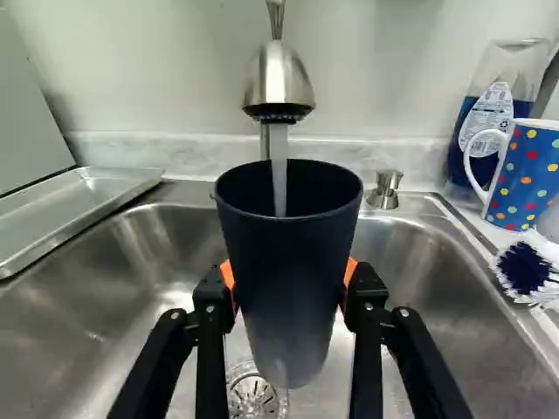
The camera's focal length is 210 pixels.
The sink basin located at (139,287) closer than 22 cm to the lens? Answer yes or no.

No

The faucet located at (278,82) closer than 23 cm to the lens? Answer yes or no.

Yes

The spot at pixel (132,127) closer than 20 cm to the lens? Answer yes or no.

No

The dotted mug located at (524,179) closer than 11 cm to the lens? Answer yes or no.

No

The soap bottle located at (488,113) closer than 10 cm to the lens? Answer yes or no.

No

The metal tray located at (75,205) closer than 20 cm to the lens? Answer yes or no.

No

